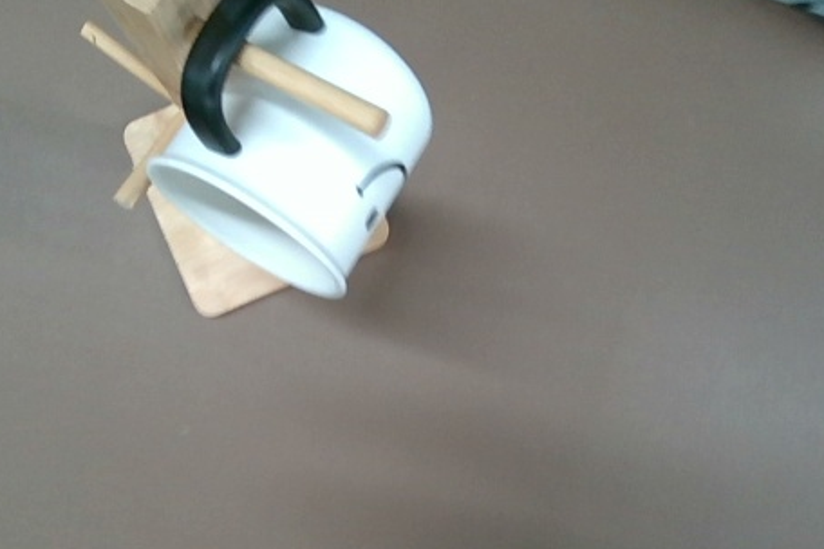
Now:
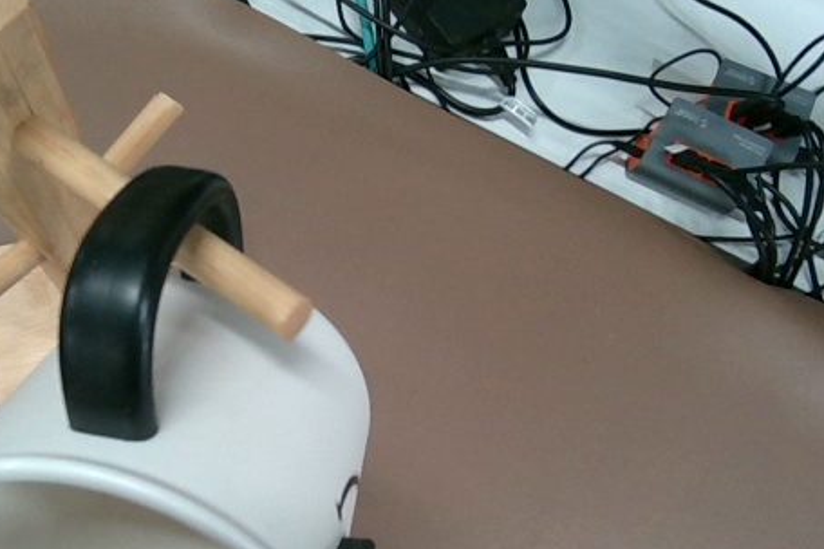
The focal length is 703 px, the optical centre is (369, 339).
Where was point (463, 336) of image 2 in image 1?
[545, 140]
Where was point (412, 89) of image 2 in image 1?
out of view
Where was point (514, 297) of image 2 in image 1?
[592, 96]
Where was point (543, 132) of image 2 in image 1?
out of view
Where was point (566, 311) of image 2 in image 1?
[645, 103]
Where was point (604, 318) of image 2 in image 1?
[684, 105]
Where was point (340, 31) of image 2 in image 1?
out of view
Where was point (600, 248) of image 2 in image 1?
[680, 34]
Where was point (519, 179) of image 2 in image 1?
out of view
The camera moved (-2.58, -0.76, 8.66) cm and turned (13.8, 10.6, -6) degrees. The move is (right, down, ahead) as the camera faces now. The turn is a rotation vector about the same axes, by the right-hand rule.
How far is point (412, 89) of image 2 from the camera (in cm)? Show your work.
Same point in image 1: out of view, so can't triangulate
Depth ≈ 55.2 cm
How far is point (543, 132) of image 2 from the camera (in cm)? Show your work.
Same point in image 1: out of view, so can't triangulate
Depth ≈ 57.2 cm
